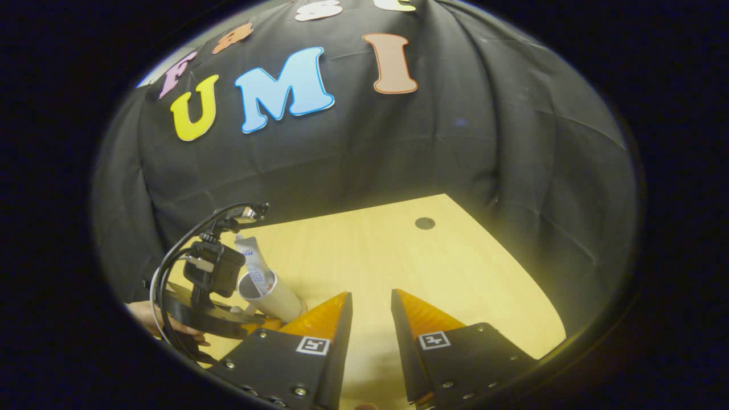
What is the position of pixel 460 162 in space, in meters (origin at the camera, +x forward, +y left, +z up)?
(0.565, -0.339, 0.194)

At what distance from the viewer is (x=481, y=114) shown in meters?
0.453

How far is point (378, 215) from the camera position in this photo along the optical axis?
0.558m

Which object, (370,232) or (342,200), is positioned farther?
(342,200)

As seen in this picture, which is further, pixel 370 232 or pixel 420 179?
pixel 420 179

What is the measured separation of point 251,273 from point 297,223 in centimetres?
37.2

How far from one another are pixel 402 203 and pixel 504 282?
0.423 metres

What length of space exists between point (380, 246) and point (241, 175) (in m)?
0.577

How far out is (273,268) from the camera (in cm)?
39.4

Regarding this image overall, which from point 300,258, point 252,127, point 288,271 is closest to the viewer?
point 288,271

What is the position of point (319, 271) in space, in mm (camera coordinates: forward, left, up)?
(378, 101, -156)

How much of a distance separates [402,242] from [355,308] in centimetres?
21.3

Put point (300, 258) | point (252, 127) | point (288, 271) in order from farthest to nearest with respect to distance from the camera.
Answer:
1. point (252, 127)
2. point (300, 258)
3. point (288, 271)

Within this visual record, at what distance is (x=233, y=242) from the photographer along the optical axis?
508mm

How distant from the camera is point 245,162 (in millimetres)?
546

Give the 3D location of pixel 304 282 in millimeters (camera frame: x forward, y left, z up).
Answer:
(350, 128, -176)

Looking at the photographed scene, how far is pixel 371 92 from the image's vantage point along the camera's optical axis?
43.5 cm

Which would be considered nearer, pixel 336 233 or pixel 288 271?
pixel 288 271

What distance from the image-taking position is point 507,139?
42.3cm

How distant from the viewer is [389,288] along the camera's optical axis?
319 mm

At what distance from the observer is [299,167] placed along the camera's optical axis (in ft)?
1.849

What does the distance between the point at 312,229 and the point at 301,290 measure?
24.2cm

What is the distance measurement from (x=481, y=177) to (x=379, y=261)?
52.0 cm
